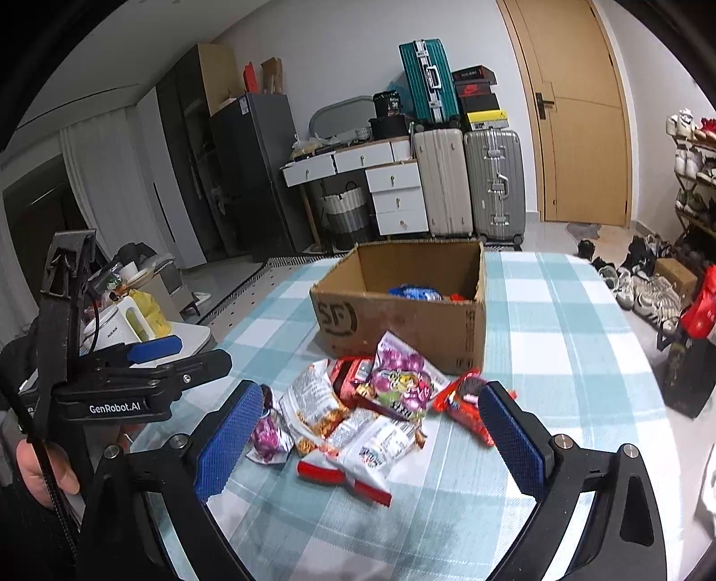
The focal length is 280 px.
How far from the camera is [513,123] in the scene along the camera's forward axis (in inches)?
59.79

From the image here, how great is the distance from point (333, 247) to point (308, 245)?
255mm

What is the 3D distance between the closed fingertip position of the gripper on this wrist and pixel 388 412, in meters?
0.14

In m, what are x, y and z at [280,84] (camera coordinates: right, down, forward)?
(-0.770, -1.930, 1.670)

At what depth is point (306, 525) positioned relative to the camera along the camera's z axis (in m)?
0.19

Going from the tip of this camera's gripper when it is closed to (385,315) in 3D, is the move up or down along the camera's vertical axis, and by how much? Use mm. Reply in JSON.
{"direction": "up", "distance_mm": 30}

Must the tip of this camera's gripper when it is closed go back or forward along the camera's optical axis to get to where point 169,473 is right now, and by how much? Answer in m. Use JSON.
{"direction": "back", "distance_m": 0.081}

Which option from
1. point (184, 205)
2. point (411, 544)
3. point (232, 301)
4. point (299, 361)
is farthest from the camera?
point (184, 205)

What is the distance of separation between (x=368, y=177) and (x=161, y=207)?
2.38 metres

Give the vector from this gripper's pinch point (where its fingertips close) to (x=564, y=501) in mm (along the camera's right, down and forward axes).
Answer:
(45, 9, -88)

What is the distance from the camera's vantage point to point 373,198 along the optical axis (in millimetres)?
1782

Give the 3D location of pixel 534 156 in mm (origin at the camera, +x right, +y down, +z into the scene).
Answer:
(1281, -1190, 1608)

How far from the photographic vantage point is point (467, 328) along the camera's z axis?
25.6cm

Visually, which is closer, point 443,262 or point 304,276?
point 443,262

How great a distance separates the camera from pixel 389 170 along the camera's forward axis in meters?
1.62

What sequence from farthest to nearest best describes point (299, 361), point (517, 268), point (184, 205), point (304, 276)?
point (184, 205) > point (304, 276) > point (517, 268) > point (299, 361)

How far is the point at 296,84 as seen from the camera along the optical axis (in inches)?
66.88

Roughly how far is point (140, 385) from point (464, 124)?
1.95 m

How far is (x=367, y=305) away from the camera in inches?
11.55

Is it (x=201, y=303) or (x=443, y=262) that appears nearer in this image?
(x=443, y=262)

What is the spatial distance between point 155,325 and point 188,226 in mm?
2231

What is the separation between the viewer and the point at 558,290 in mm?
387

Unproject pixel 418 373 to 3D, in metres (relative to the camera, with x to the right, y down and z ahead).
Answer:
(0.048, 0.064, 0.268)

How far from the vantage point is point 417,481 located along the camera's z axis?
0.687 ft

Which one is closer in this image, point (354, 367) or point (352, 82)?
point (354, 367)

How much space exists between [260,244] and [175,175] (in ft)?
4.29

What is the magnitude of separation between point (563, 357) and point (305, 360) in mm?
351
